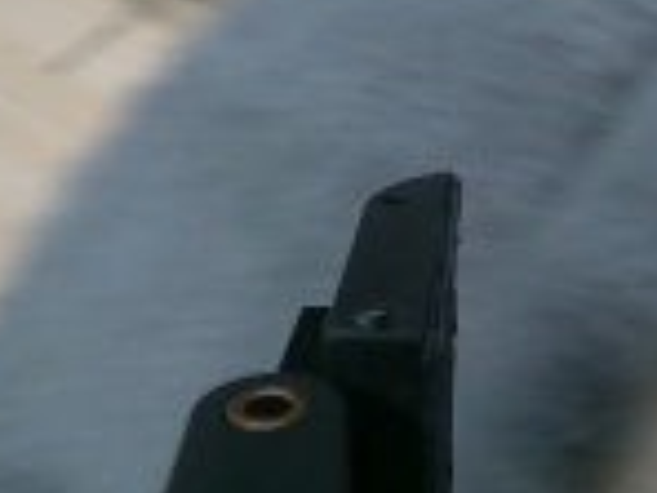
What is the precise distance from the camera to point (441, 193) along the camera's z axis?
9.9 centimetres

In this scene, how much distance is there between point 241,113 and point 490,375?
70mm

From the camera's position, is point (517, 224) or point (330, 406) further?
point (517, 224)

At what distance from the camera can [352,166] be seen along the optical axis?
0.553 ft

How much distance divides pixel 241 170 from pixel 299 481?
114mm

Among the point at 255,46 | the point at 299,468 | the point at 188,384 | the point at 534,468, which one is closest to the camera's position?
the point at 299,468

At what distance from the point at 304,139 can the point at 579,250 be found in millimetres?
53

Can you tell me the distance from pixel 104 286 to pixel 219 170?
0.03 meters

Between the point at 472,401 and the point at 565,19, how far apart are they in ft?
0.24

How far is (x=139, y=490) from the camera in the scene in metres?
0.14

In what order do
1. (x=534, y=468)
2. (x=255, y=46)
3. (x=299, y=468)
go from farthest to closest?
1. (x=255, y=46)
2. (x=534, y=468)
3. (x=299, y=468)

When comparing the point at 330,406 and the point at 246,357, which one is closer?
the point at 330,406

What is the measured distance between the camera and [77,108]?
19.4 cm

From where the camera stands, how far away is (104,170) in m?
0.18

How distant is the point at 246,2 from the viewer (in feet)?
0.61

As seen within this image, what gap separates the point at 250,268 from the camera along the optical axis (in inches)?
6.53

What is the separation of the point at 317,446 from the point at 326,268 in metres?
0.10

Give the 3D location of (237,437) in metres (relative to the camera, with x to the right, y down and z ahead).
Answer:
(-0.006, 0.013, 0.068)

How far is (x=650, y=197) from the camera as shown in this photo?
0.493 feet

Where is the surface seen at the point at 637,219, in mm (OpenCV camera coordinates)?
(49, -4, 148)

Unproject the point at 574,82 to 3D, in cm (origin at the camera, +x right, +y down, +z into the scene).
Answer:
(4.3, -2.9, 16.3)

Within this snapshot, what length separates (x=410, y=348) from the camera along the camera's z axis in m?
0.07
